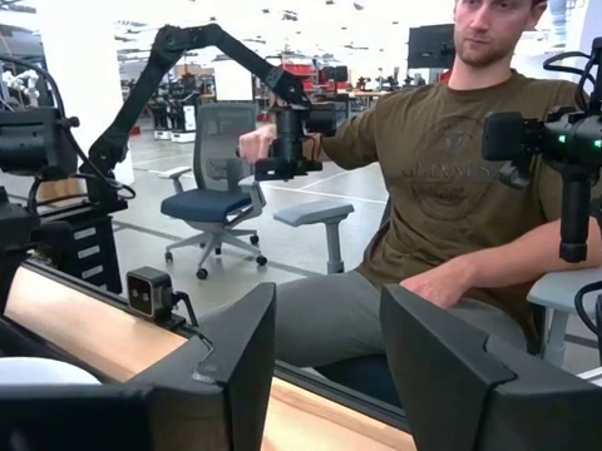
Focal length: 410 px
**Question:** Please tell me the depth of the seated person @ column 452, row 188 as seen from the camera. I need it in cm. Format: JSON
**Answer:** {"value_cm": 66.7}

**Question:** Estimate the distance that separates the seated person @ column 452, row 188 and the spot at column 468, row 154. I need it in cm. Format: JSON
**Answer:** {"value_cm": 5.8}

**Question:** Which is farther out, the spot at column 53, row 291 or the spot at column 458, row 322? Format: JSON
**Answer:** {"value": "spot at column 53, row 291"}

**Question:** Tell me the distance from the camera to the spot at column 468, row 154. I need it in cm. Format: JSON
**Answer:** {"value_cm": 65.0}

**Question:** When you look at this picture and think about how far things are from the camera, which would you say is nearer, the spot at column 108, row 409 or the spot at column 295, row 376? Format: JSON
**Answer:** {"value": "spot at column 108, row 409"}

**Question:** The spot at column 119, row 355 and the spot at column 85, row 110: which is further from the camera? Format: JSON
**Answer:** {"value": "spot at column 85, row 110"}

